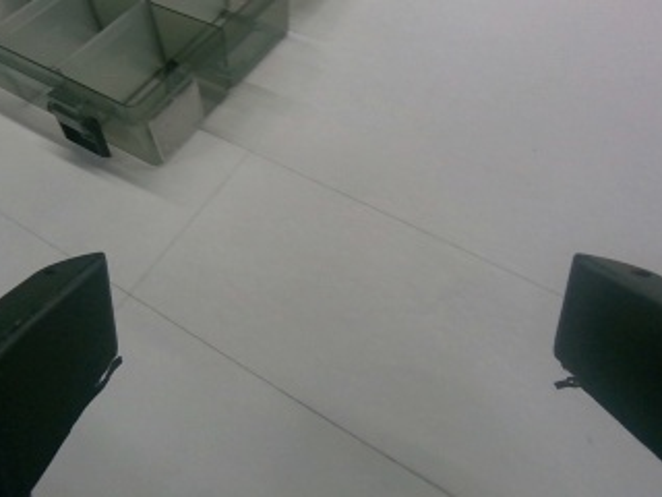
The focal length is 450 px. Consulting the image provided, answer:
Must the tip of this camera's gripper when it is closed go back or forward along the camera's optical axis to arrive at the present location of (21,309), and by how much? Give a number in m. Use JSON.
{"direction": "back", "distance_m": 0.050}

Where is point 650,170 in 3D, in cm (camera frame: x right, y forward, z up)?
(15.6, 23.4, 3.8)

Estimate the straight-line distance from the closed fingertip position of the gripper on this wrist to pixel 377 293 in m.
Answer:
0.082

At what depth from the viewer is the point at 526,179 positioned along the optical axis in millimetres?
227

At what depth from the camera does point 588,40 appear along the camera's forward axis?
0.921 feet

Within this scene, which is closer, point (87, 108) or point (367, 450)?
point (367, 450)

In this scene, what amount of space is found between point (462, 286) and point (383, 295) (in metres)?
0.034

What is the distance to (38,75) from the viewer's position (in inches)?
7.58

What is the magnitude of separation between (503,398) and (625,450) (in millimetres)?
44

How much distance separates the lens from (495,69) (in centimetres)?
26.4

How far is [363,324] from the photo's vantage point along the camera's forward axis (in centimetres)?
18.4

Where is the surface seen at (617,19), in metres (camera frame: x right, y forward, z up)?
(0.174, 0.291, 0.140)

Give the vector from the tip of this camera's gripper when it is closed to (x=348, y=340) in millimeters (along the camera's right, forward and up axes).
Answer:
(8, 68, -28)

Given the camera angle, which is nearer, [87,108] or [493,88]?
[87,108]

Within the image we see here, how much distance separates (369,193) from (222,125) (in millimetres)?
86

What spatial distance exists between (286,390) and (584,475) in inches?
4.27

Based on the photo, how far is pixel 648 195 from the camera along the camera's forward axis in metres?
0.227

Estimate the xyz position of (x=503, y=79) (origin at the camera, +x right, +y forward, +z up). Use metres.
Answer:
(0.096, 0.261, 0.095)

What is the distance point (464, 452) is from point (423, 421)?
17mm

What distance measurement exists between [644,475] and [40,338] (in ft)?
0.642

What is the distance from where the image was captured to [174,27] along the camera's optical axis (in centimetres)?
22.1

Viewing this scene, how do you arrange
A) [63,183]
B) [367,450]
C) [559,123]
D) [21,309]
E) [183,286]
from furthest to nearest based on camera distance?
[559,123], [63,183], [183,286], [367,450], [21,309]

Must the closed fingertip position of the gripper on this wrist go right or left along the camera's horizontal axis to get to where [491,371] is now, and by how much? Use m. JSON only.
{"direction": "right", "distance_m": 0.063}

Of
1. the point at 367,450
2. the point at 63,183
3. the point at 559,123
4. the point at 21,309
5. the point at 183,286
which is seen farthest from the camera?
the point at 559,123

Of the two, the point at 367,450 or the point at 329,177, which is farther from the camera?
the point at 329,177

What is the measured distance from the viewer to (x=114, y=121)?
19.2 cm

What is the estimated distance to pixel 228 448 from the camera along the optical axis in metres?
0.158
